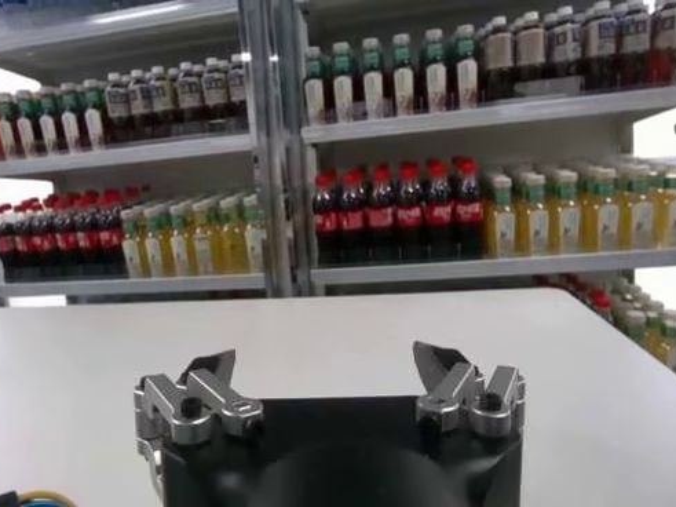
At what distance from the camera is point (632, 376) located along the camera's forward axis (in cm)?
44.5

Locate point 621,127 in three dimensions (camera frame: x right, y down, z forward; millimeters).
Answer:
(810, -360, 1346)

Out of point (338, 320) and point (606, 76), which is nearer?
point (338, 320)

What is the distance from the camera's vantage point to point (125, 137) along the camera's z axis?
48.70 inches

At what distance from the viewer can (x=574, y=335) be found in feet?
1.762

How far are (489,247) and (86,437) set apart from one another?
961mm

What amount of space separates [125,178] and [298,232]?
76.7 cm

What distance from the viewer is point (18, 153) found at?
4.201 ft

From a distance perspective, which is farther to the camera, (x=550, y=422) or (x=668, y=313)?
(x=668, y=313)

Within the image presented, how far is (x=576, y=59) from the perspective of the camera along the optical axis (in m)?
1.047

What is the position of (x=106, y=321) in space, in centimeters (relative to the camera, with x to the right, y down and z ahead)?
(-36.1, 10.6, 69.0)

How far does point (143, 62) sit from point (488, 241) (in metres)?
1.177

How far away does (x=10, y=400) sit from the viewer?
18.61 inches

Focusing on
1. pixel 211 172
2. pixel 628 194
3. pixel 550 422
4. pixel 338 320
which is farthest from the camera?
pixel 211 172

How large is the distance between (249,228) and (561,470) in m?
0.969

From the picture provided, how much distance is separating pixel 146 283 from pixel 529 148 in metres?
1.169

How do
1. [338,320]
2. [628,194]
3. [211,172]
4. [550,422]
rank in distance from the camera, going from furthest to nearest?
1. [211,172]
2. [628,194]
3. [338,320]
4. [550,422]

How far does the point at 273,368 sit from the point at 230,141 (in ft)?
2.571

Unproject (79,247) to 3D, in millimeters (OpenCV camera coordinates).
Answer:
(-737, -18, 1258)

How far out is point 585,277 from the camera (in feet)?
4.160

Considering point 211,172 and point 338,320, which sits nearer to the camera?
point 338,320

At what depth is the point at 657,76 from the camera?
1.036m

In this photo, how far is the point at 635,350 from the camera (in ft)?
1.629
